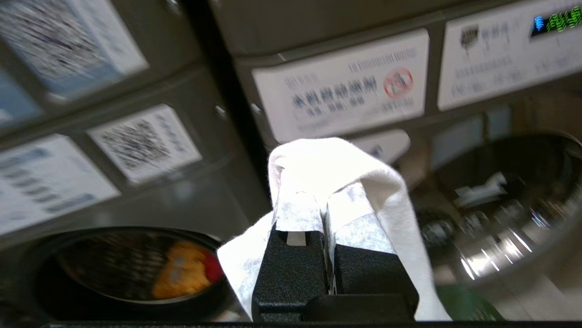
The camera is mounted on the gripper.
How far off is point (57,313) from point (145,311)? Answer in cm. Roughly is fine. Return JSON. Answer: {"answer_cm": 23}
What depth would a depth sensor at the camera report for point (57,313)? Answer in cm. Roughly is fine. Return JSON. Answer: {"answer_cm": 63}
Find the distance between point (91,270) and the camera. Answer in cm. Roughly is fine. Return JSON. Answer: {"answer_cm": 72}
the depth at point (145,311)? Answer in cm. Roughly is fine. Return JSON. Answer: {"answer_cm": 82}
